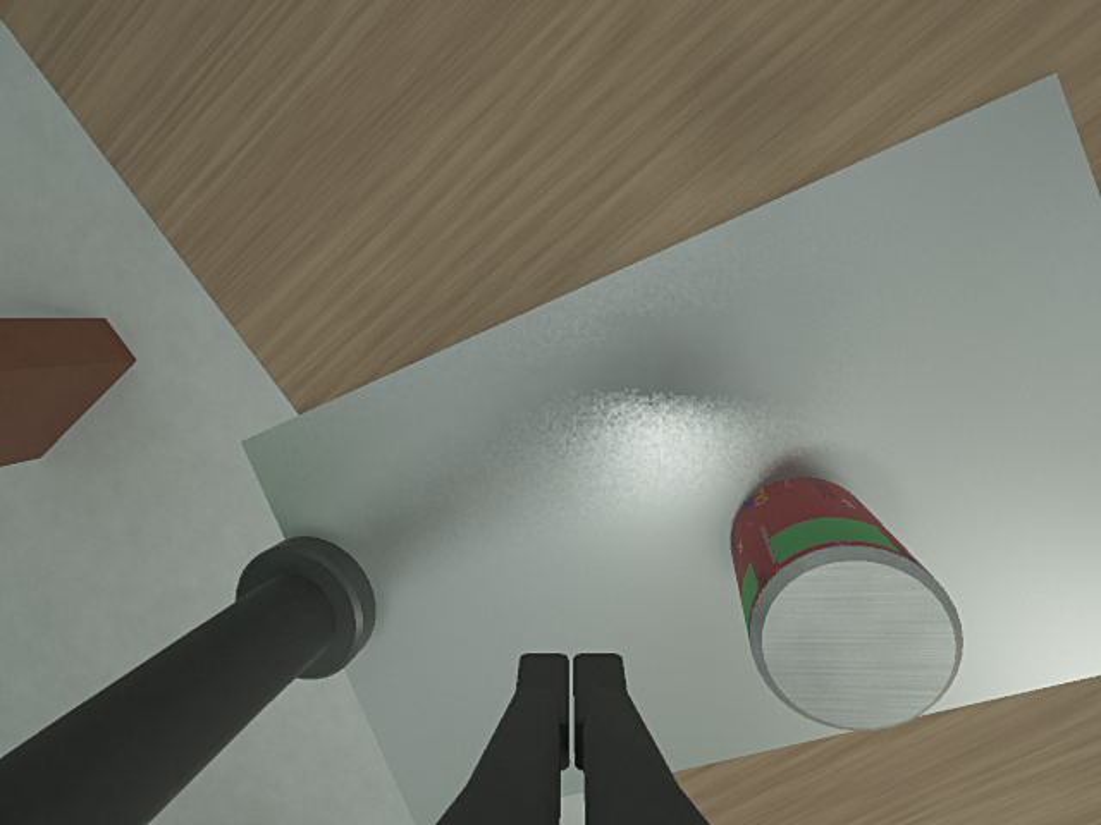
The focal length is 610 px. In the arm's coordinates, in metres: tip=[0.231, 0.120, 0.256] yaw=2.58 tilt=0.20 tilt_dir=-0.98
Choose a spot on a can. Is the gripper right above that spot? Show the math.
Can: at (840, 609)
Where the gripper would land: (641, 448)
Error right in the image ≈ 0.080 m
Error up in the image ≈ -0.035 m
Image right, in the arm's axes = (cos(yaw), sin(yaw)) = (cos(2.58), sin(2.58)) = (-0.846, 0.533)
Image up, in the arm's axes = (-sin(yaw), cos(yaw)) = (-0.533, -0.846)
Move = error right · image right + error up · image up = 0.080 · (-0.846, 0.533) + (-0.035) · (-0.533, -0.846) = (-0.049, 0.072) m
New position = tip + move = (0.231, 0.120) + (-0.049, 0.072) = (0.182, 0.192) m
Length of the move = √((-0.049)² + 0.072²) = 0.087 m
Lined up (within 0.02 m)? 0.087 ≥ 0.02, so no
